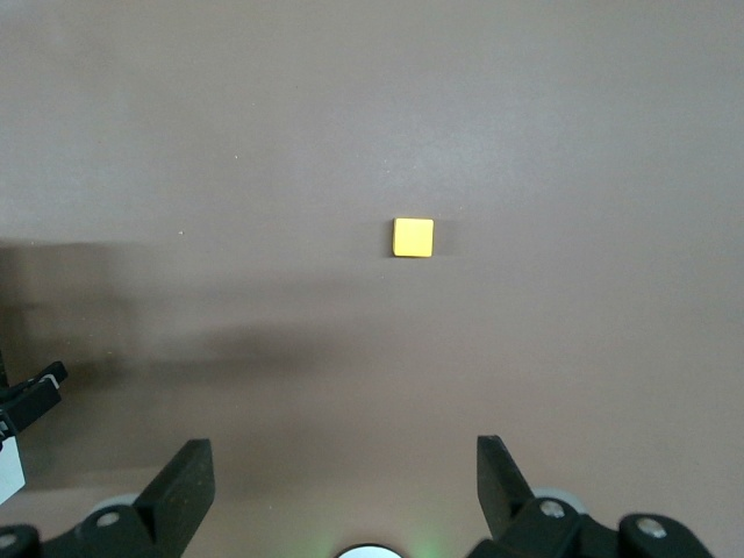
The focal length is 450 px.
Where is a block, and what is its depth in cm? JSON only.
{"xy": [412, 233], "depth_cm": 61.4}
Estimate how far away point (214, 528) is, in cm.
72.6
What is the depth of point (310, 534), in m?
0.726
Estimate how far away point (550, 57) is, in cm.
61.4
